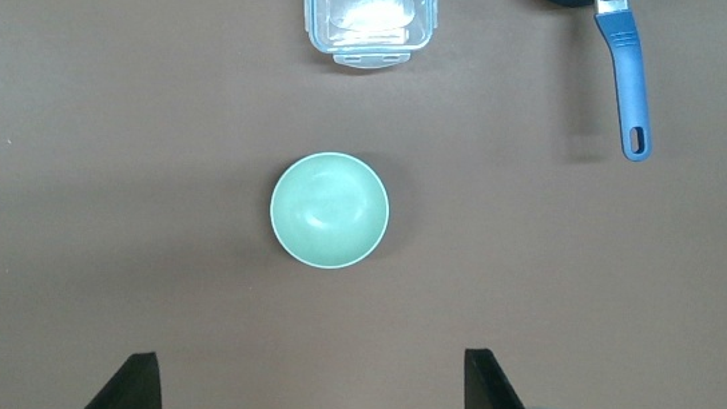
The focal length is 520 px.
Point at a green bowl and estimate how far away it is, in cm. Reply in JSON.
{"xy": [330, 209], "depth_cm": 62.3}
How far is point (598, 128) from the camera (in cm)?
62.7
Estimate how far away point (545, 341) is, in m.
0.653
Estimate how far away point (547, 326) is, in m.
0.651
